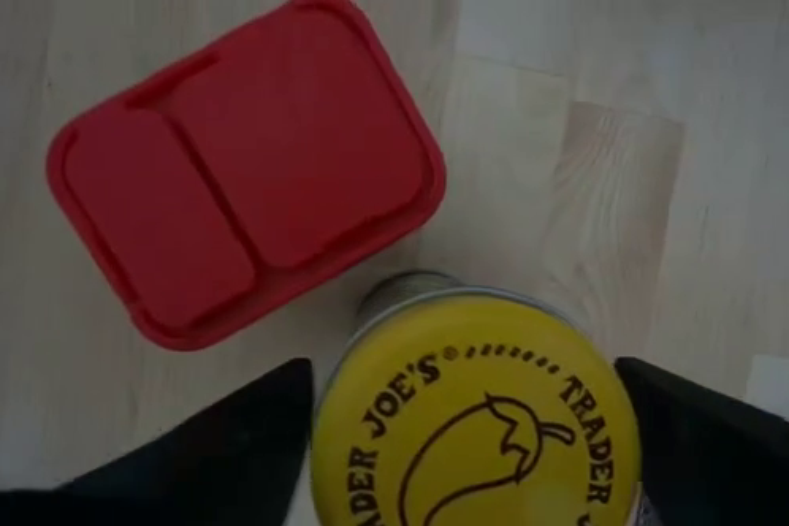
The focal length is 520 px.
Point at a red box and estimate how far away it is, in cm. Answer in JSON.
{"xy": [246, 167], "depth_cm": 8.9}
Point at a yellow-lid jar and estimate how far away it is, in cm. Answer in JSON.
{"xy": [476, 436], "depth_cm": 6.9}
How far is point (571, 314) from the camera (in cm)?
18.1
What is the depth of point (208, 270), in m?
0.091
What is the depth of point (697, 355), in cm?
18.6
